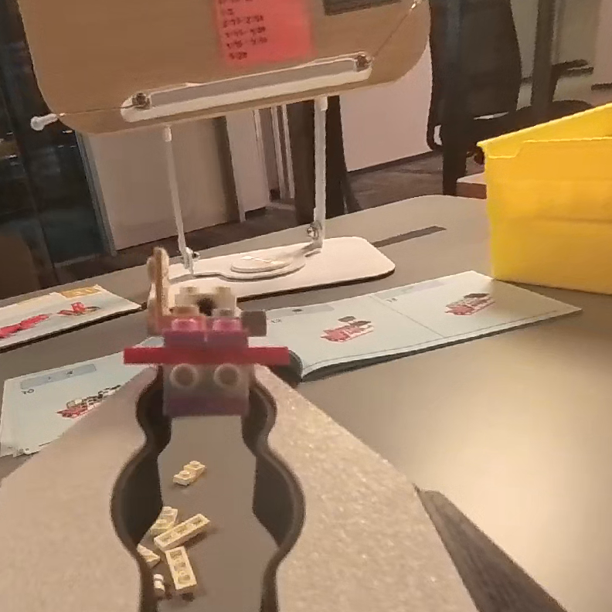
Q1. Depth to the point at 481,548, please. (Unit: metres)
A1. About 0.085 m from the camera.

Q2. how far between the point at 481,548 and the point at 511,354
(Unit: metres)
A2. The distance is about 0.330 m.

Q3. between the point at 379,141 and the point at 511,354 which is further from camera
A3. the point at 379,141

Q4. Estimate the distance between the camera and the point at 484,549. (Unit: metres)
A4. Roughly 0.085 m from the viewpoint.

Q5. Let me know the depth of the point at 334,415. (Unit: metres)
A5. I'd estimate 0.344 m.

